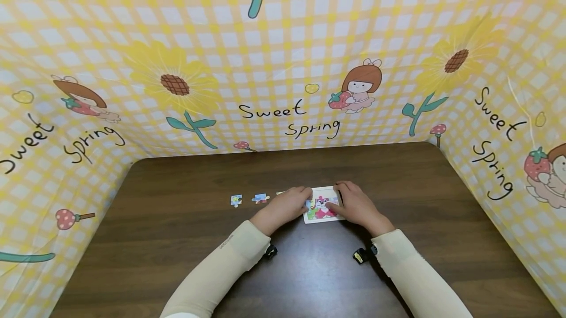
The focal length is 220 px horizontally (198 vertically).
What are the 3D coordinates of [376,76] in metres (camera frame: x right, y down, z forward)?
(0.191, -0.208, 0.486)

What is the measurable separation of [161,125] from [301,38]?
43.1cm

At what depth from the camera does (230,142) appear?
0.651 meters

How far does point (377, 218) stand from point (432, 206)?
0.712 feet

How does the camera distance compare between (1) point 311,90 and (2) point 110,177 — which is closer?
(1) point 311,90

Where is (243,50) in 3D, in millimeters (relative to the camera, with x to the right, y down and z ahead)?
(-88, -218, 388)

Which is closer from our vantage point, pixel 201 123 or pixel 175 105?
pixel 175 105

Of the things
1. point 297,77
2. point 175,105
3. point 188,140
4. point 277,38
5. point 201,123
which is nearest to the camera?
point 277,38

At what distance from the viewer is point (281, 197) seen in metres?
0.491

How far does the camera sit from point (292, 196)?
49.1 centimetres

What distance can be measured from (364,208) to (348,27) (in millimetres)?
404

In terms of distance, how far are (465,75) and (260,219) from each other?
626 millimetres

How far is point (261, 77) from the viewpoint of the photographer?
440mm

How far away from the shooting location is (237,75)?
43.3cm

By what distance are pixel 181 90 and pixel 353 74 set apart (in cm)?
38.0

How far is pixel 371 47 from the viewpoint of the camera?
0.431 meters

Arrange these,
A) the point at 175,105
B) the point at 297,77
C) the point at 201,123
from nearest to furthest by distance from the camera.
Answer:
the point at 297,77 → the point at 175,105 → the point at 201,123

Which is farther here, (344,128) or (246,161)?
(246,161)

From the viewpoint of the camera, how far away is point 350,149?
73.0 centimetres

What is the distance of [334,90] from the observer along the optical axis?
500mm

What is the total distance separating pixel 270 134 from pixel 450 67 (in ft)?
1.557

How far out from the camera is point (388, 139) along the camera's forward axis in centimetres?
70.4

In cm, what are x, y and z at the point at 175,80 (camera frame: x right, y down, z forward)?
(-24.2, -18.1, 44.8)
